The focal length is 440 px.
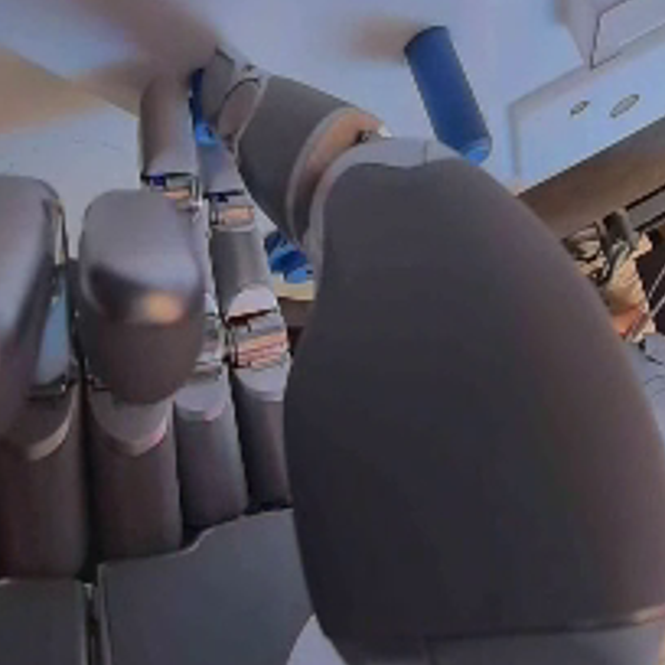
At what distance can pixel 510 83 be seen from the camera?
18.9 centimetres

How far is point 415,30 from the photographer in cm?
13.5

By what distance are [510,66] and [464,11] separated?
55 millimetres

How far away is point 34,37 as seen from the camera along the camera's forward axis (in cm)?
8.5

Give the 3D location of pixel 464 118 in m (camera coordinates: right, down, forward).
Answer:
(0.040, -0.050, 0.120)

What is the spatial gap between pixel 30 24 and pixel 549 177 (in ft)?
1.159

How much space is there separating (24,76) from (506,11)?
17.3cm

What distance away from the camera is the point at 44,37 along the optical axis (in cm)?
8.6

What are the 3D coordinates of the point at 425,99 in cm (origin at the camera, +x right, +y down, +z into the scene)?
(3.0, -5.8, 12.7)

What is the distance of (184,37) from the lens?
10.6 cm

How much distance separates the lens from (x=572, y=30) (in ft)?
0.501

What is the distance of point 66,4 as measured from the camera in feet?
0.269

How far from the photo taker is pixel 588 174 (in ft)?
1.272

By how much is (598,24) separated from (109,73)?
0.562ft

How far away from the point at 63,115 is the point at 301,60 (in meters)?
0.085

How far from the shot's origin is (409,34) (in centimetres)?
13.6

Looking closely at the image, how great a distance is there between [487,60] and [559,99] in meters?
0.069

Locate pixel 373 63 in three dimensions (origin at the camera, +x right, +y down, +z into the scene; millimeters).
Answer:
(15, -77, 144)
